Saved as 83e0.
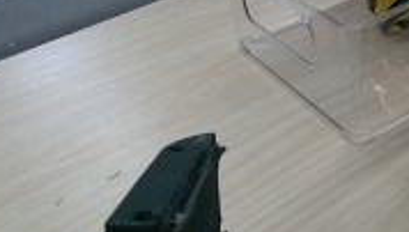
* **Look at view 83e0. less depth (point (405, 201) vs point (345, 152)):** Point (405, 201).
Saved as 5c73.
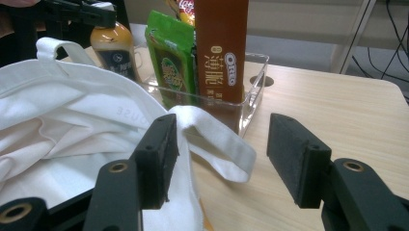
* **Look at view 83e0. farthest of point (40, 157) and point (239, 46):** Point (239, 46).
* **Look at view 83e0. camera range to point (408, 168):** 0.26 metres.
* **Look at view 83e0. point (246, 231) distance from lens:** 0.25 metres.
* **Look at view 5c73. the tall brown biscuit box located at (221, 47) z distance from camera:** 0.23 metres.
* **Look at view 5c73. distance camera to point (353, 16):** 1.21 metres.
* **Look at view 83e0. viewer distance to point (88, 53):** 0.43 metres.
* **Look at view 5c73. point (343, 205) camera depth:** 0.06 metres.
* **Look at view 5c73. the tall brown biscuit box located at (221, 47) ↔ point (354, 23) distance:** 1.40 metres.
